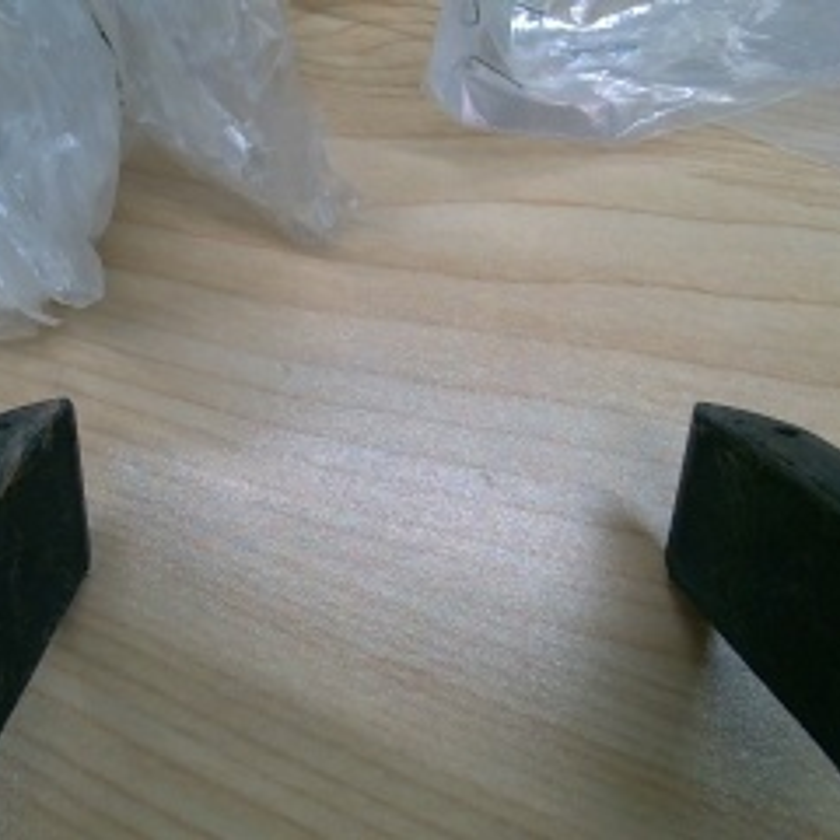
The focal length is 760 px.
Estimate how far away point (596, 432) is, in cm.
11.2
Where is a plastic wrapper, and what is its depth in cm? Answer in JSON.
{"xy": [208, 64], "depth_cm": 9.9}
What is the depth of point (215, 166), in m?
0.106
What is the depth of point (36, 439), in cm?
7.8
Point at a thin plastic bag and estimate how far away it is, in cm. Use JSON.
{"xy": [558, 68], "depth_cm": 14.0}
